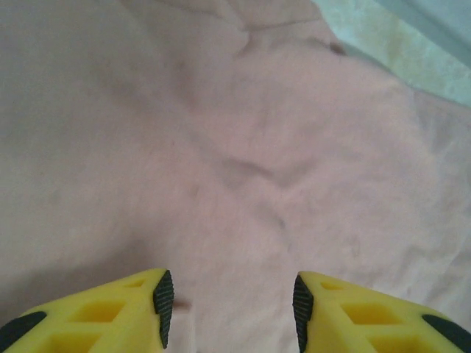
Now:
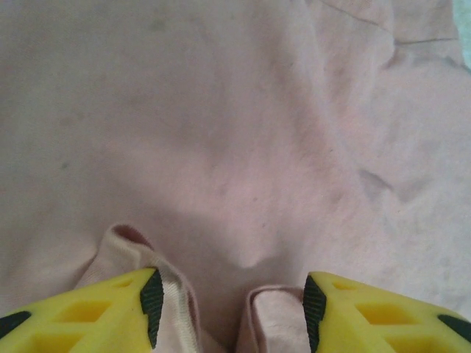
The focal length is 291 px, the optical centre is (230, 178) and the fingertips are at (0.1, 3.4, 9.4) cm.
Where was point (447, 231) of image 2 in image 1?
[349, 208]
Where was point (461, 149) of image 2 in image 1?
[351, 127]
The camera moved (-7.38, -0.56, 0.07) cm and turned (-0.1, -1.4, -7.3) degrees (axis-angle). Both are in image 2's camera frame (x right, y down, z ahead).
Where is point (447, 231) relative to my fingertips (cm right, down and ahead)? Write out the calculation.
In image 1: (349, 208)
Lens distortion: small
With the camera's turn undone = (349, 208) rotated by (0.1, 1.4, 7.3) degrees = (353, 223)
Shift in x = 353 - 447 = -94 px
Pixels from centre = 353 - 230 = 123 px
Depth = (focal length * move right - pixels from centre * move ahead) / shift = (291 * (-7.38) - 123 * 0.07) / (-94) = (-2147.58 - 8.61) / (-94) = -2156.19 / (-94) = 22.9 cm
Right of the camera ≈ 17.3 cm
Down from the camera ≈ 4.2 cm
From the fingertips = (right, down, depth) - fingertips = (17.3, 4.2, 22.9) - (0.1, 3.4, 9.4) = (17.2, 0.8, 13.5) cm
Between the fingers? no
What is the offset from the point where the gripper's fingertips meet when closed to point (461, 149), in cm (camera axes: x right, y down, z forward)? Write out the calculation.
In image 1: (351, 127)
Lens distortion: small
With the camera's turn undone = (351, 127) rotated by (0.1, 1.4, 7.3) degrees = (365, 142)
Shift in x = 365 - 461 = -96 px
Pixels from centre = 365 - 230 = 135 px
Depth = (focal length * move right - pixels from centre * move ahead) / shift = (291 * (-7.38) - 135 * 0.07) / (-96) = (-2147.58 - 9.45) / (-96) = -2157.03 / (-96) = 22.5 cm
Right of the camera ≈ 18.1 cm
Down from the camera ≈ -2.3 cm
From the fingertips = (right, down, depth) - fingertips = (18.1, -2.3, 22.5) - (0.1, 3.4, 9.4) = (18.0, -5.7, 13.1) cm
Between the fingers? no
